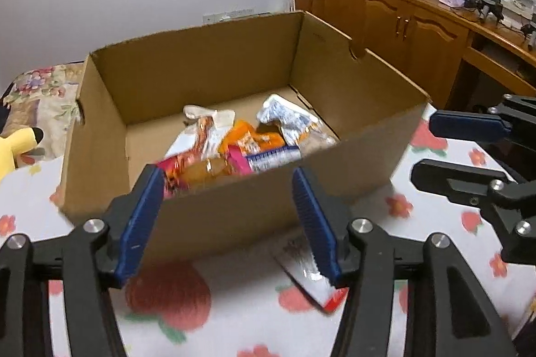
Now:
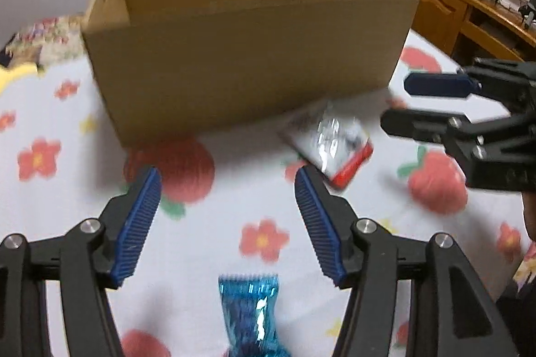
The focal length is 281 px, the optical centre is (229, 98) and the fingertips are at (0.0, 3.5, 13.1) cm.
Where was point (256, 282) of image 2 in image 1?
out of view
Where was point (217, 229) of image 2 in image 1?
[215, 353]
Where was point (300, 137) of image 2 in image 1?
[294, 265]
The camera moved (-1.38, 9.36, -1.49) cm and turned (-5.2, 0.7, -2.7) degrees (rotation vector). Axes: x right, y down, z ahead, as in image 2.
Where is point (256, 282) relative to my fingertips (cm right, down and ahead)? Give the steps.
Match in image 1: out of view, so can't triangulate
Estimated depth ~ 14.6 cm
Right of the camera ~ 1.7 cm
Down from the camera ~ 11.4 cm
Offset = (right, down, depth) - fingertips = (1.7, 11.4, 14.6) - (0.0, 3.5, 13.1) = (1.7, 7.9, 1.5) cm
Would the fingertips close on that exact spot? no
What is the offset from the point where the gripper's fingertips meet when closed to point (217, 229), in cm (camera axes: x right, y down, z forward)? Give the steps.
Match in image 1: (215, 353)
Lens distortion: too large to triangulate
Estimated depth ~ 18.6 cm
Right of the camera ~ -0.8 cm
Down from the camera ~ 9.4 cm
Offset = (right, down, depth) - fingertips = (-0.8, 9.4, 18.6) - (0.0, 3.5, 13.1) = (-0.8, 5.9, 5.5) cm
Would the fingertips close on that exact spot? no
